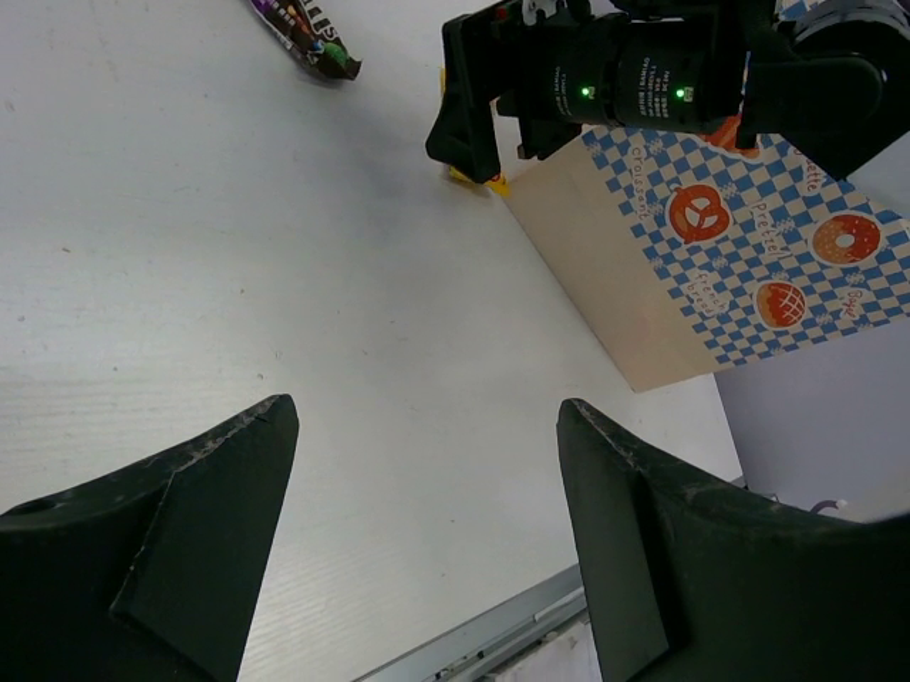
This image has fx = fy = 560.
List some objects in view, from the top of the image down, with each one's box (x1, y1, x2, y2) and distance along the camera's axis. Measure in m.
dark purple snack wrapper: [250, 0, 361, 80], 0.419 m
blue checkered cardboard box: [508, 128, 910, 389], 0.467 m

